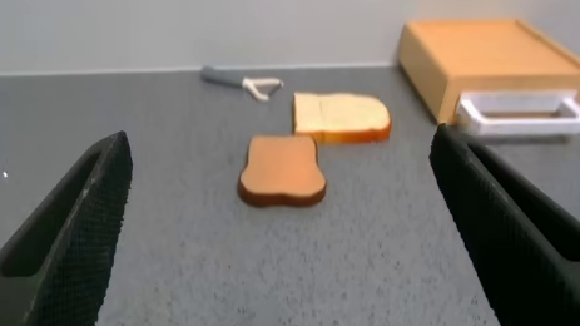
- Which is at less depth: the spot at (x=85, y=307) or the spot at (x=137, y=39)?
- Between the spot at (x=85, y=307) and the spot at (x=137, y=39), the one that comes first in depth is the spot at (x=85, y=307).
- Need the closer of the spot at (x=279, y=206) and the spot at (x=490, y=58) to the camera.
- In this photo, of the spot at (x=279, y=206) and the spot at (x=490, y=58), the one closer to the camera is the spot at (x=279, y=206).
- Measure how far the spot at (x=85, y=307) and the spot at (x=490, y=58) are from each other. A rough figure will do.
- The straight-line distance between the spot at (x=85, y=307) and the spot at (x=490, y=58) is 25 in.
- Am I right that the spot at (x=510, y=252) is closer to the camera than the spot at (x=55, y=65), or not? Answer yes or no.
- yes
